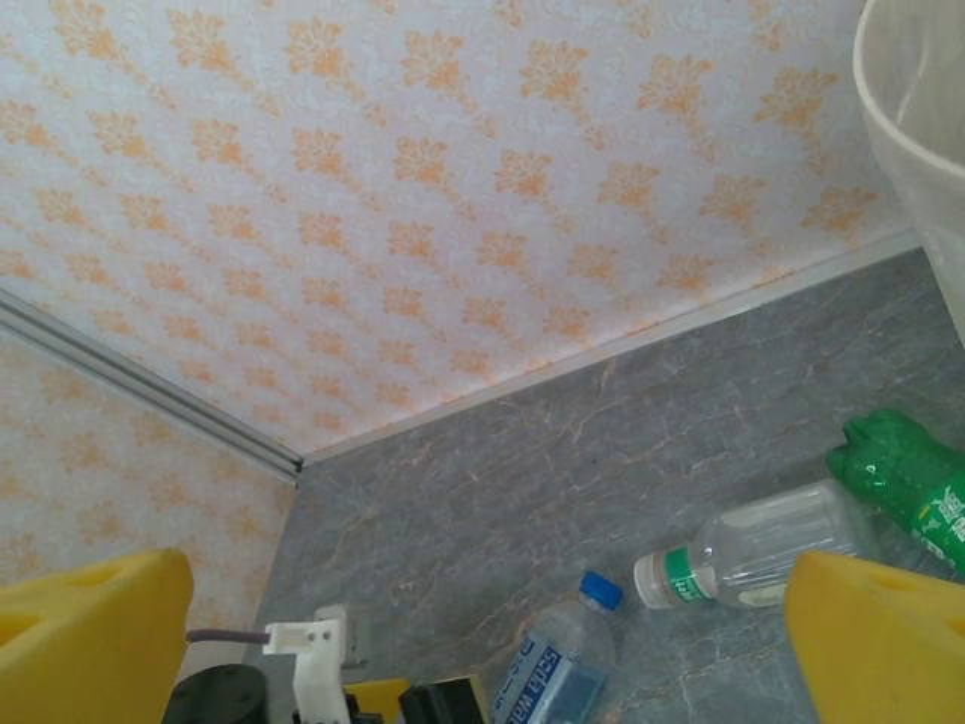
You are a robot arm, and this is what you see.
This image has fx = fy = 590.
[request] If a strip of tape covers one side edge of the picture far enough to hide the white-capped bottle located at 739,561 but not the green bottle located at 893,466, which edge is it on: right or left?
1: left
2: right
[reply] 1
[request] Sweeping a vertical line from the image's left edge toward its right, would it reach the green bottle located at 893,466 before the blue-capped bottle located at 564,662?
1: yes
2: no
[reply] 2
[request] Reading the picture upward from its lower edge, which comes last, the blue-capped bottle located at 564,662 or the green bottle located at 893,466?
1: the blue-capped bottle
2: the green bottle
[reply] 2
